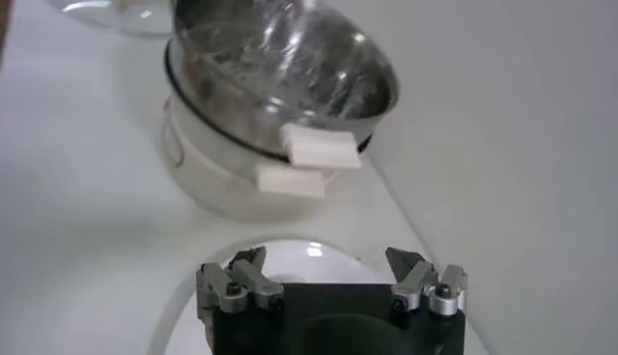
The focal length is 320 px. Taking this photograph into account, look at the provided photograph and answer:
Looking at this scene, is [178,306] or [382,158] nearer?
[178,306]

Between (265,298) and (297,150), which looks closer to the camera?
(265,298)

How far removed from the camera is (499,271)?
48.4 centimetres

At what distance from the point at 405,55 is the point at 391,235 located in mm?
364

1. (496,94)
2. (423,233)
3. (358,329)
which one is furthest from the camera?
(423,233)

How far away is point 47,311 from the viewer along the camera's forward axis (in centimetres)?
30.0

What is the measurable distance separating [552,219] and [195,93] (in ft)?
1.566

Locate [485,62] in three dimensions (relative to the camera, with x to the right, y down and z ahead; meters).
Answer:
(0.269, -0.182, 0.490)

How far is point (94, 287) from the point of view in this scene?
324 millimetres

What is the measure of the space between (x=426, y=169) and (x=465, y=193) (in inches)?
3.58

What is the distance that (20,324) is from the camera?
0.287 metres

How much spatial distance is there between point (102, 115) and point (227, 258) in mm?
274

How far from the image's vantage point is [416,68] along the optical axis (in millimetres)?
604

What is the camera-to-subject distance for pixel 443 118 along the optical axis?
549 mm

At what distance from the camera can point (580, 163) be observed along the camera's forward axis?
1.276ft

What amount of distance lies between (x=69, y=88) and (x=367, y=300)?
51.2 centimetres

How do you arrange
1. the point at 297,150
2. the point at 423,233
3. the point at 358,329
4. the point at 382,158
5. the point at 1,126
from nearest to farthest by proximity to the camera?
the point at 358,329 < the point at 297,150 < the point at 1,126 < the point at 423,233 < the point at 382,158

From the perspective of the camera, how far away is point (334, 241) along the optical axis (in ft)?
1.531

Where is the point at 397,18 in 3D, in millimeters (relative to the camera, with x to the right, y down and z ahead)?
(176, -332, 652)

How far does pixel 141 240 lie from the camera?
36.8 cm

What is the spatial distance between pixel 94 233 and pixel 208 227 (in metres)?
0.124

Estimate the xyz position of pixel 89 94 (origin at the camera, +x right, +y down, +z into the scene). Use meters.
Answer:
(-0.325, -0.123, 0.456)

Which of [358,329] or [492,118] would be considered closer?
[358,329]
